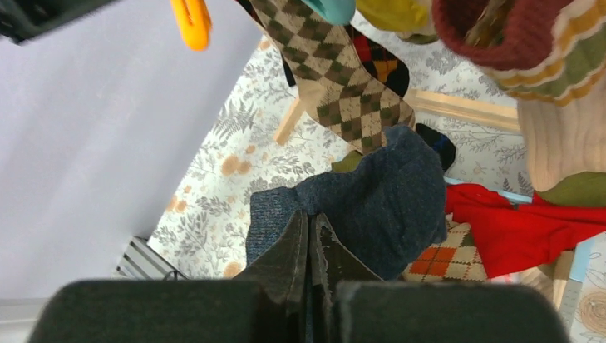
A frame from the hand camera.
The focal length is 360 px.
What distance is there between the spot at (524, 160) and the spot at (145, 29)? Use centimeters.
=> 69.0 cm
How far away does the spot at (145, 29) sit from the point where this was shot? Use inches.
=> 27.6 in
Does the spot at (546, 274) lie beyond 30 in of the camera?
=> no
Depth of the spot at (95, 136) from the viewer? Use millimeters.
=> 693 mm
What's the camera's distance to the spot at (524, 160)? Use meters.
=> 0.444 m
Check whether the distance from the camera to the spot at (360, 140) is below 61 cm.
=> yes
